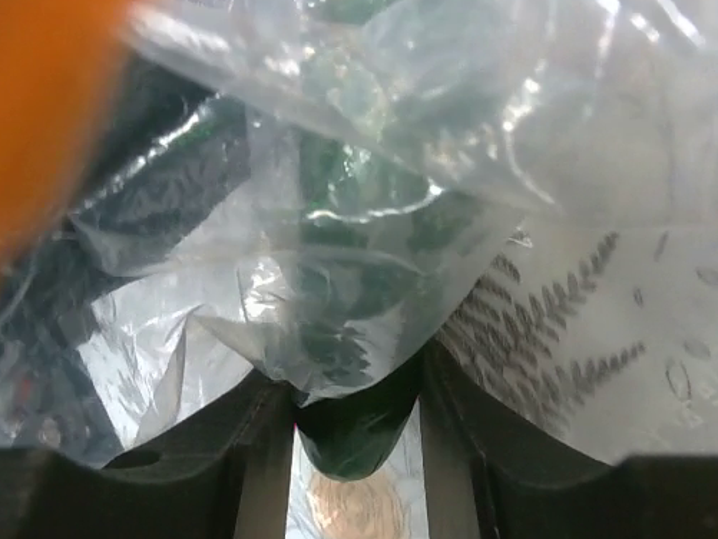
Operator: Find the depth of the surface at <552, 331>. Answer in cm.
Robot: about 13.8cm
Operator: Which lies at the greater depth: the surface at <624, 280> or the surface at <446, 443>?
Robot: the surface at <624, 280>
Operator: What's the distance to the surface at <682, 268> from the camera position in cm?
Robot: about 11.9cm
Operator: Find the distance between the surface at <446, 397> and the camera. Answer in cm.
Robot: about 10.2cm
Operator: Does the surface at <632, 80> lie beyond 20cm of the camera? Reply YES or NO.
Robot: NO
